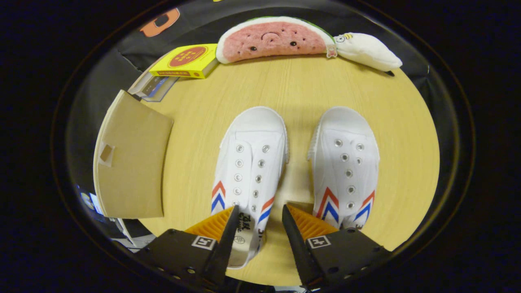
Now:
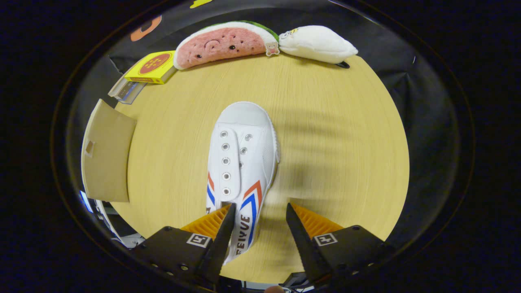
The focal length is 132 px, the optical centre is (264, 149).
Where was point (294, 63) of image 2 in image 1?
[352, 68]
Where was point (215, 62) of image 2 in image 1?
[268, 58]
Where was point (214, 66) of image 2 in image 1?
[270, 61]
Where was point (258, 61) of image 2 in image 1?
[317, 61]
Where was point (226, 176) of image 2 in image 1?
[352, 189]
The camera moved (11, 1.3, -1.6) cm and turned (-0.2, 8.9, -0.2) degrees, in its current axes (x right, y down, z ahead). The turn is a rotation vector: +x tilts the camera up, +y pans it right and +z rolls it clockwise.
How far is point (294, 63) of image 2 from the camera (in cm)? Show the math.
Same point in image 1: (352, 68)
Lens distortion: too large to triangulate
Depth ≈ 24.8 cm
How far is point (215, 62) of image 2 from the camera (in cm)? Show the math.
Same point in image 1: (268, 58)
Lens distortion: too large to triangulate
Depth ≈ 26.9 cm
